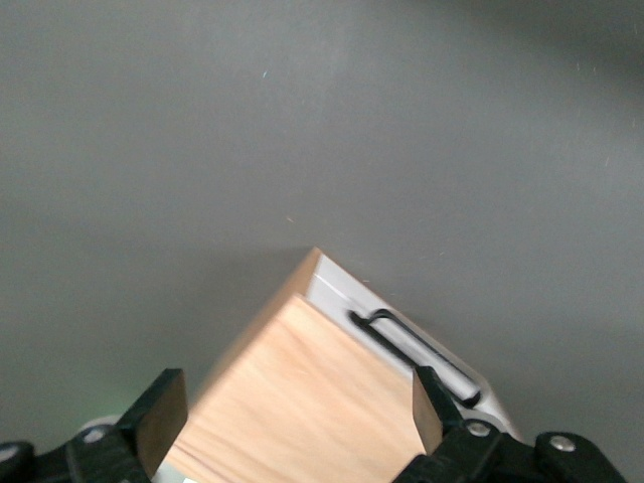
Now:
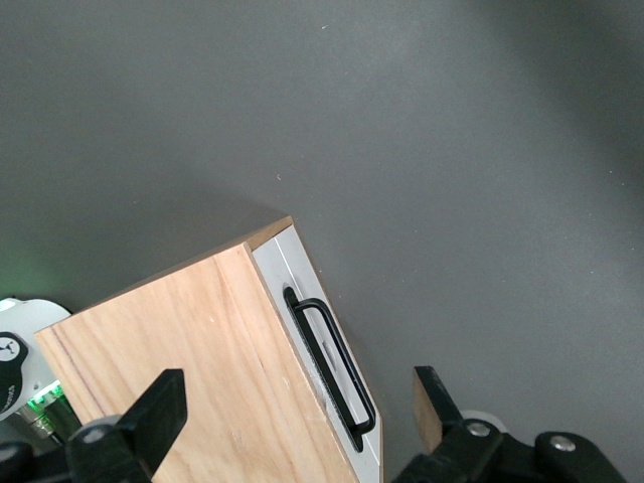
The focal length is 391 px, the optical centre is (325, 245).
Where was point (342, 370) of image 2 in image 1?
[431, 359]
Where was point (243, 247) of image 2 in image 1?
[298, 298]
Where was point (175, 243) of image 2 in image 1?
[229, 318]
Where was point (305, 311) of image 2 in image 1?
[373, 323]
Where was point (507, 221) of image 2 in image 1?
[507, 156]
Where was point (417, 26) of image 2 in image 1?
[343, 32]
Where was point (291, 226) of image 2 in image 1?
[321, 256]
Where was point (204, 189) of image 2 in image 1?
[232, 261]
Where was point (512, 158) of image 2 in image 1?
[484, 99]
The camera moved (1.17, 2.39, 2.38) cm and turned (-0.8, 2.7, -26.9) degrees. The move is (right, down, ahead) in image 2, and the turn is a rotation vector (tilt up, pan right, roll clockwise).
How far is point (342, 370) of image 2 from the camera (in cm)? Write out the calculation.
Same point in image 1: (431, 359)
Lens distortion: small
Without the rotation = (431, 359) rotated by (0.8, -2.7, 26.9) degrees = (351, 383)
Disparity in y = 383 − 370 = 13 px
Pixels from centre = 383 − 245 = 138 px
Depth = (focal length × move down − pixels from centre × move ahead) / disparity = (391 × 2.39 − 138 × 2.38) / 13 = (934.49 − 328.44) / 13 = 606.05 / 13 = 46.6 cm
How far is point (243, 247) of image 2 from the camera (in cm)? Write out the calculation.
Same point in image 1: (298, 298)
Lens distortion: small
Without the rotation = (298, 298) rotated by (0.8, -2.7, 26.9) degrees = (260, 271)
Disparity in y = 271 − 247 = 24 px
Pixels from centre = 271 − 245 = 26 px
Depth = (focal length × move down − pixels from centre × move ahead) / disparity = (391 × 2.39 − 26 × 2.38) / 24 = (934.49 − 61.88) / 24 = 872.61 / 24 = 36.4 cm
